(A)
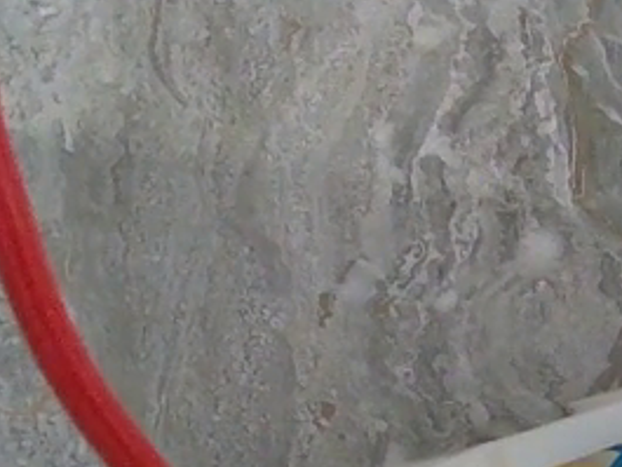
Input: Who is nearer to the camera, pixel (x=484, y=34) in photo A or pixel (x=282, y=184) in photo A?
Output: pixel (x=282, y=184) in photo A
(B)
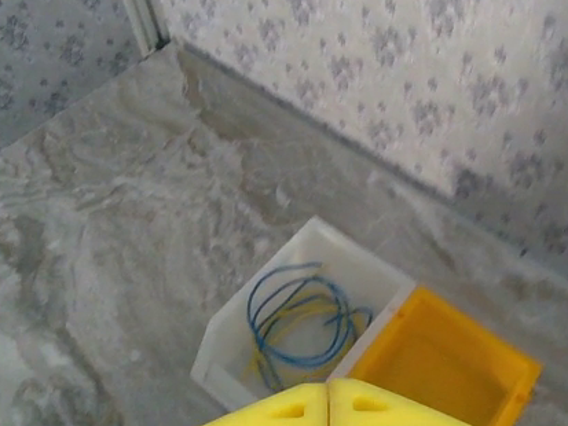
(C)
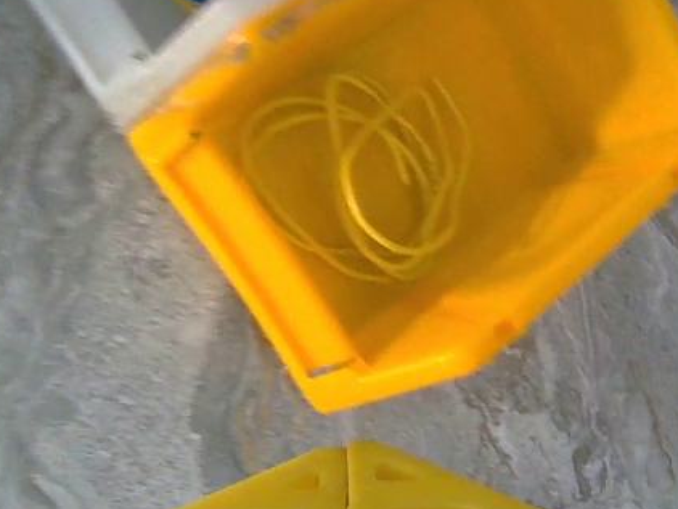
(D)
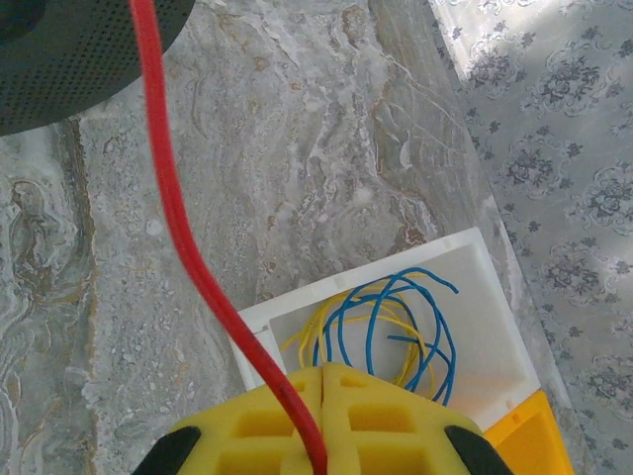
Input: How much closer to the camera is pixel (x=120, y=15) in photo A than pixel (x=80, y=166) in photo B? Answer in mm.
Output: 395 mm
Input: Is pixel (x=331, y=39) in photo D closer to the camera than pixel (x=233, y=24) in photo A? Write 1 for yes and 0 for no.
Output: 0
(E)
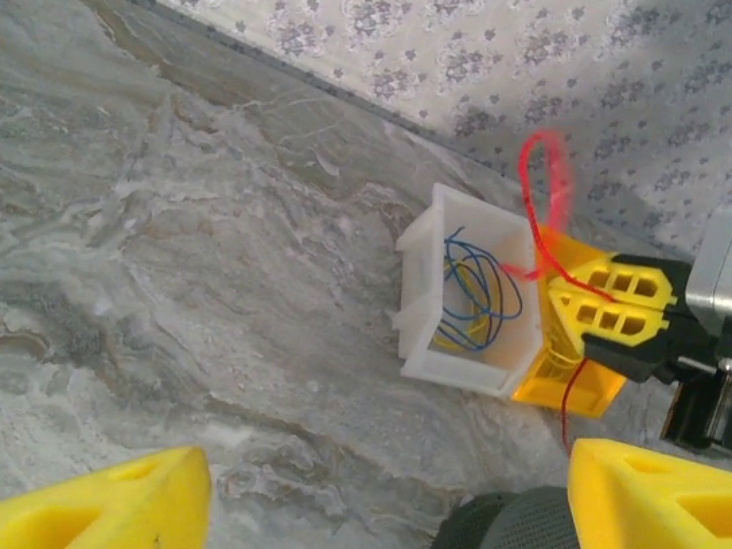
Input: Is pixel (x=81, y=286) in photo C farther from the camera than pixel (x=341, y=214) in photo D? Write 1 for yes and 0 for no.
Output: 0
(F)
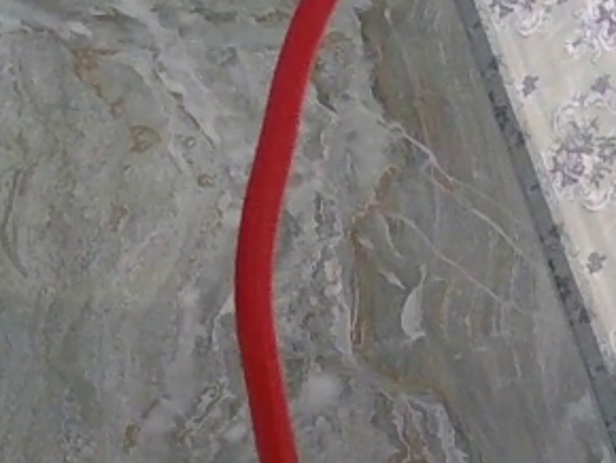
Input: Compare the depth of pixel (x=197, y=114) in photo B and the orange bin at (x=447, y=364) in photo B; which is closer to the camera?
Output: the orange bin at (x=447, y=364) in photo B
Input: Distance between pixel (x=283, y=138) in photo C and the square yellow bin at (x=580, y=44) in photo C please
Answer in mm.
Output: 126 mm
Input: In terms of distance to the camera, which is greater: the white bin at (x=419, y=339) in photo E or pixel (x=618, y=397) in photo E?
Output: pixel (x=618, y=397) in photo E
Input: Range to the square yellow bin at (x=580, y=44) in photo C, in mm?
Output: 249 mm
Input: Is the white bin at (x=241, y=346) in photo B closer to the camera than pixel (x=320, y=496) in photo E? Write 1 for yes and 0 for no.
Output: 0
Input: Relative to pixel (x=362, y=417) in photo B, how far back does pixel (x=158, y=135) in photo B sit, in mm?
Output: 643 mm
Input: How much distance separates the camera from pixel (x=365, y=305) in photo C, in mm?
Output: 254 mm
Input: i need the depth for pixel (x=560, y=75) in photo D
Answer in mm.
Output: 355 mm
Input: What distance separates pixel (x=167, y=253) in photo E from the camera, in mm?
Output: 443 mm
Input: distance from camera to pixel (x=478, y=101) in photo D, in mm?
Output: 431 mm
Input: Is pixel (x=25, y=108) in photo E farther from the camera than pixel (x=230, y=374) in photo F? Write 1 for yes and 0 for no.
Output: 1
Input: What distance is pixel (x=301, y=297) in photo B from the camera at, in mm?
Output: 546 mm
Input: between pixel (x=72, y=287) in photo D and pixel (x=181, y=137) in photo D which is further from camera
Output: pixel (x=181, y=137) in photo D
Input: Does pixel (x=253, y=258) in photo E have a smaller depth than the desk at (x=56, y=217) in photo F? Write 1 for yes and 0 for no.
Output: 0
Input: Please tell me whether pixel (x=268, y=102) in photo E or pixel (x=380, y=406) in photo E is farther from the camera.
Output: pixel (x=268, y=102) in photo E
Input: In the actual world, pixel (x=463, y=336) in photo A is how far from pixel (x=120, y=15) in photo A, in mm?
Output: 153 mm
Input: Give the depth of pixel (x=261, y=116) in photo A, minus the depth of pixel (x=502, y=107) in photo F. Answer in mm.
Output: -205 mm
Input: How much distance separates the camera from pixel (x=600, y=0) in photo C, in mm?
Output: 229 mm
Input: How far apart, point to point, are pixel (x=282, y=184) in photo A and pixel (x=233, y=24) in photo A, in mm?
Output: 57 mm
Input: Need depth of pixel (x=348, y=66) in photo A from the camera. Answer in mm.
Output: 329 mm
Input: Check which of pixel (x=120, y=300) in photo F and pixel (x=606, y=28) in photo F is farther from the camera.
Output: pixel (x=606, y=28) in photo F
